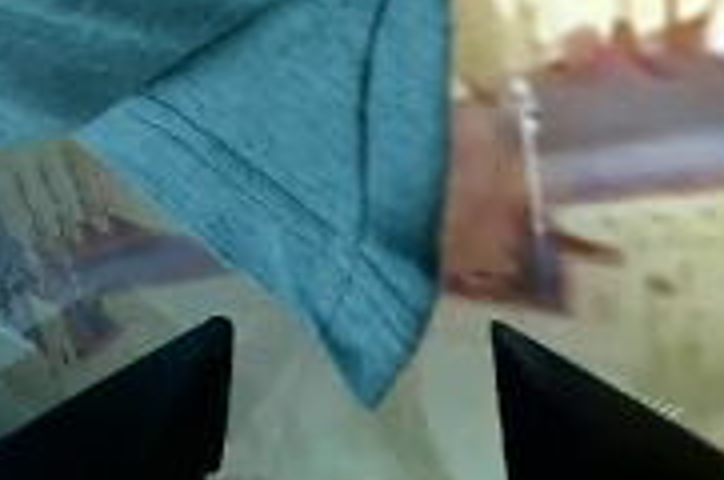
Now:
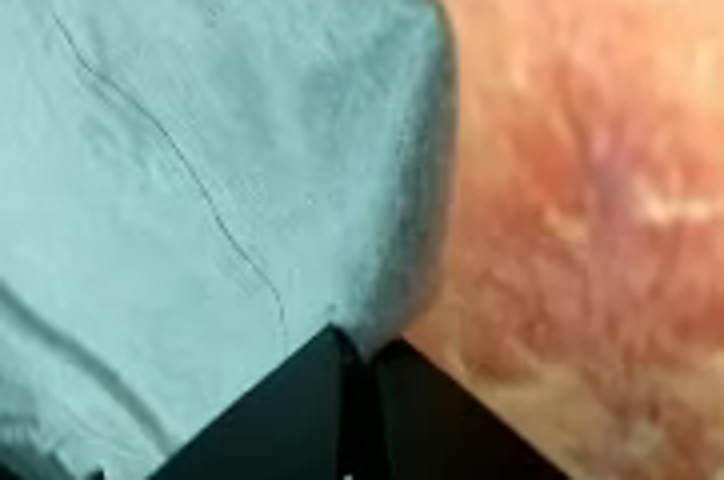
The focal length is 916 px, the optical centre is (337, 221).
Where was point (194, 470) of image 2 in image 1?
on the gripper
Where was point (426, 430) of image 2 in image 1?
on the gripper
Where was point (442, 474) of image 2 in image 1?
on the gripper
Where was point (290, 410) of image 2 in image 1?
on the gripper
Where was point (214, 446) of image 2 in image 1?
on the gripper
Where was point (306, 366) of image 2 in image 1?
on the gripper
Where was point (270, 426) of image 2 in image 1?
on the gripper
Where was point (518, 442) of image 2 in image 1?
on the gripper
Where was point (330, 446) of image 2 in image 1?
on the gripper
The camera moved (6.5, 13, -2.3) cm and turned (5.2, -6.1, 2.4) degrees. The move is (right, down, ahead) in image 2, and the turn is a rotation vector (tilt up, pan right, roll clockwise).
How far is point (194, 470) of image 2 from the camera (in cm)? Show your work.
Match in image 1: it moves with the camera, so can't triangulate
Estimated depth ≈ 12.7 cm
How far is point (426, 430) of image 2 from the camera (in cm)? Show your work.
Match in image 1: it moves with the camera, so can't triangulate
Estimated depth ≈ 14.6 cm
